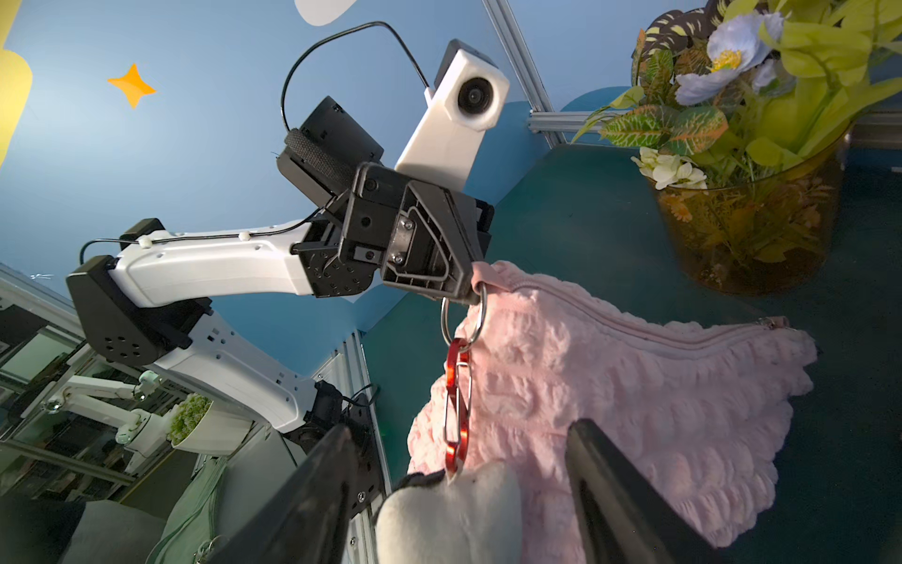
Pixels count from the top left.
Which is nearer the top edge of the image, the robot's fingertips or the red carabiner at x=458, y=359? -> The red carabiner at x=458, y=359 is nearer the top of the image than the robot's fingertips.
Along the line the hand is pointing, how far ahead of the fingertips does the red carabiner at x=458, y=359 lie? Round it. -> 6 centimeters along the approach axis.
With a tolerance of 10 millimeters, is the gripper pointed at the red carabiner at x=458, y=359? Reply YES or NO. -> NO
